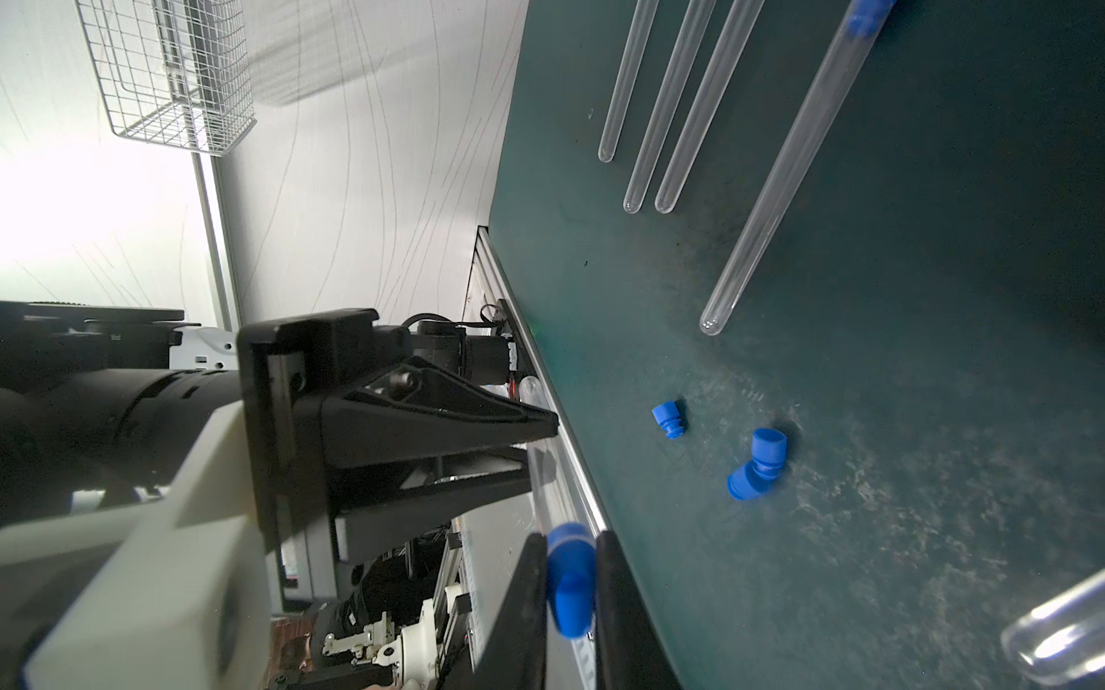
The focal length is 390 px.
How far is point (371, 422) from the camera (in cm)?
13.4
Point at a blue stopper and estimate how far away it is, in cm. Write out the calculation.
Position in the image: (571, 579)
Opposite edges: (547, 581), (595, 580)
Size in the image = √((595 - 547)² + (581 - 580)²) = 48 px
True size ≈ 1.0 cm
Distance = focal length × true size / size in the image = 390 × 1.0 / 48 = 8.1 cm
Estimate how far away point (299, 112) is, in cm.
53.6
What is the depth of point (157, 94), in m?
0.455
